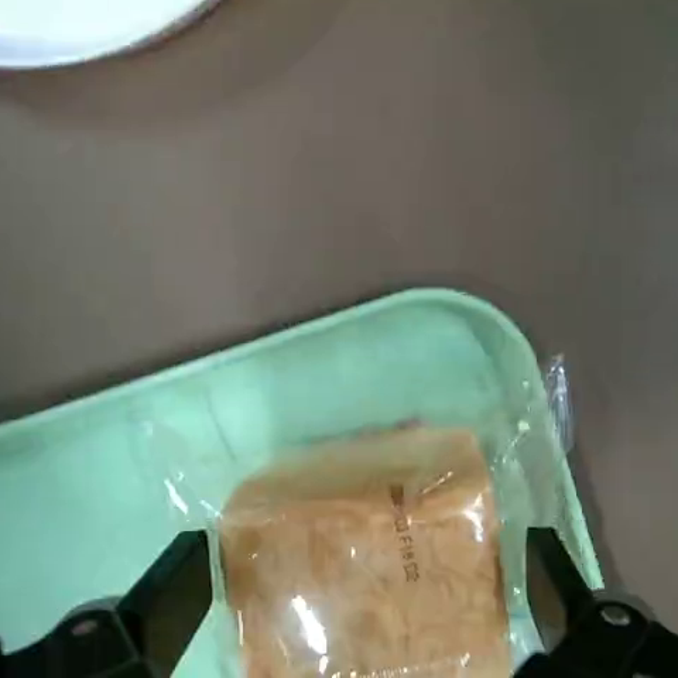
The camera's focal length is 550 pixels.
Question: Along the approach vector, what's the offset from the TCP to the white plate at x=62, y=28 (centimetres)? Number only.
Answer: 2.2

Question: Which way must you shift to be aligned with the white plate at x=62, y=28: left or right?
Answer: left

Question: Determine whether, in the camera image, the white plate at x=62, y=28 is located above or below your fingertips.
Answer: above

